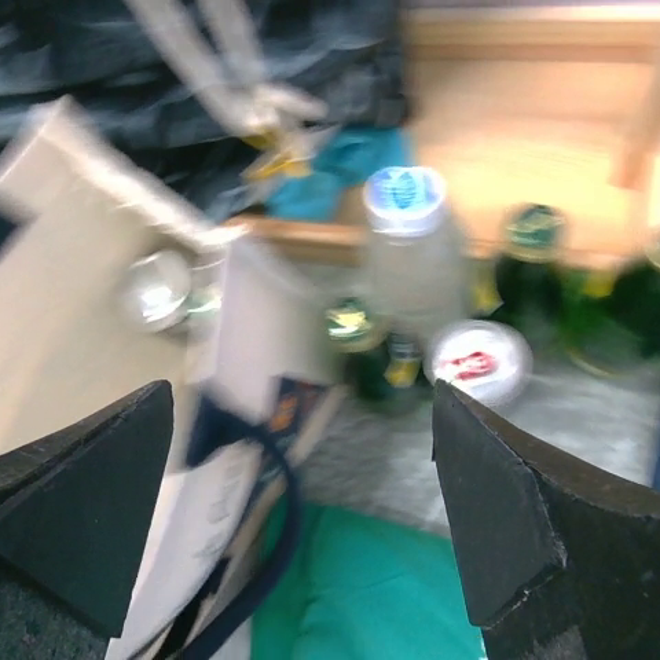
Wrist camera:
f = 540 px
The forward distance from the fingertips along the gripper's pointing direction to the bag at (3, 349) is 11.4 cm.
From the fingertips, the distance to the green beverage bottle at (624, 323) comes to 25.5 cm.
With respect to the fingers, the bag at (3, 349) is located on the left.
